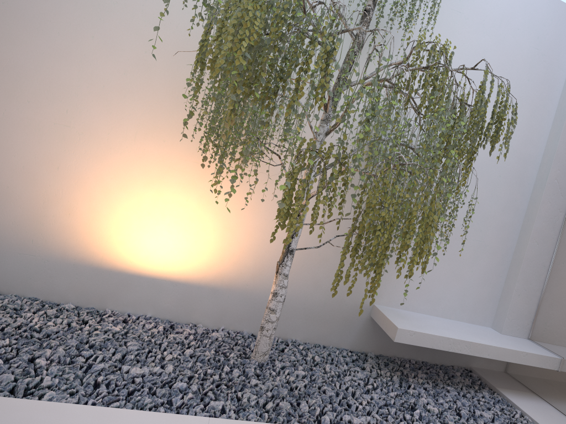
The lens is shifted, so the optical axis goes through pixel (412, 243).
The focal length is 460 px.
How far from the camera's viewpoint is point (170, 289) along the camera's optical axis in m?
3.36

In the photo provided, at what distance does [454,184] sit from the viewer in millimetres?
2535

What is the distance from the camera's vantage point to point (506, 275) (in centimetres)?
428

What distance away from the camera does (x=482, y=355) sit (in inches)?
138

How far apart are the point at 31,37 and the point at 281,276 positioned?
2173 mm

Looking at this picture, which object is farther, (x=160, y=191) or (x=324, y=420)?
(x=160, y=191)

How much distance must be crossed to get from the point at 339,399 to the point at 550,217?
2.43 m

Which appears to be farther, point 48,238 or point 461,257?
point 461,257

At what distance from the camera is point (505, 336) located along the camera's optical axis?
4059 mm

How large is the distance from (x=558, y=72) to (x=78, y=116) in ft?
12.3

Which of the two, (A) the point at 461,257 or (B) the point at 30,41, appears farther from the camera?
(A) the point at 461,257

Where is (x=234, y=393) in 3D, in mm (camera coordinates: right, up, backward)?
(-948, -810, -2499)

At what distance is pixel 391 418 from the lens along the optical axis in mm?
2722

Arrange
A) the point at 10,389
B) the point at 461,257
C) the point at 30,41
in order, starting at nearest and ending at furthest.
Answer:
the point at 10,389, the point at 30,41, the point at 461,257

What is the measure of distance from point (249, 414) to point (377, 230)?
1.11 m

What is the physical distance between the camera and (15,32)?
288cm

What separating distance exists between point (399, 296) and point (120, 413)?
90.3 inches

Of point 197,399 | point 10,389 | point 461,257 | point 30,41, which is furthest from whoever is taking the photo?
point 461,257

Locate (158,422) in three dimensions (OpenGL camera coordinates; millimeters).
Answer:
(-1070, -764, -1978)

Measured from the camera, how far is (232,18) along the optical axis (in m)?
1.87

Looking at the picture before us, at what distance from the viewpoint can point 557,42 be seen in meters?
4.15

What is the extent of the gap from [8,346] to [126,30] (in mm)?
2068

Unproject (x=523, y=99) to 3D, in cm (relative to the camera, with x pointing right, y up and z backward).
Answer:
(94, 127, -411)
